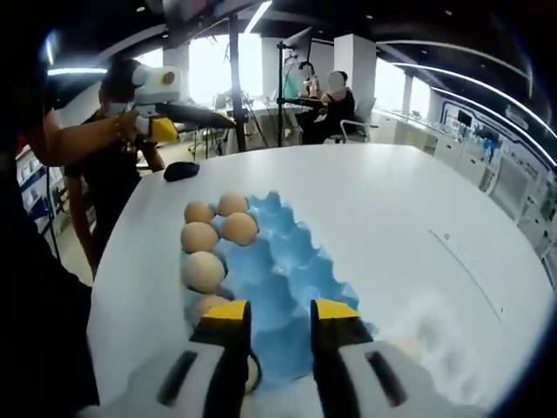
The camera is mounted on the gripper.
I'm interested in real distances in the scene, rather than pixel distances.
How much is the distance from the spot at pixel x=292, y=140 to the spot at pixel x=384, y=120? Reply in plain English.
Estimated: 174 centimeters.

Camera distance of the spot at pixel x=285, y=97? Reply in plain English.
The depth is 146 centimeters.

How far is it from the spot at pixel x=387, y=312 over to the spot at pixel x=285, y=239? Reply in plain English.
About 15 centimeters apart.

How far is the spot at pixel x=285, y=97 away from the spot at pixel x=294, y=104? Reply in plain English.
Roughly 32 centimeters in a straight line.

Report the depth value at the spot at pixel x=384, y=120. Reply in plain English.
244 centimeters, roughly.

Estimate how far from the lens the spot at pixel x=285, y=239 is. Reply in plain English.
Somewhere near 21 centimeters.

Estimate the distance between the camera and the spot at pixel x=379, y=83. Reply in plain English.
Roughly 345 centimeters from the viewpoint.

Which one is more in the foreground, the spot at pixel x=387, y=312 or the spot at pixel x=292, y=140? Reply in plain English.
The spot at pixel x=387, y=312 is nearer.

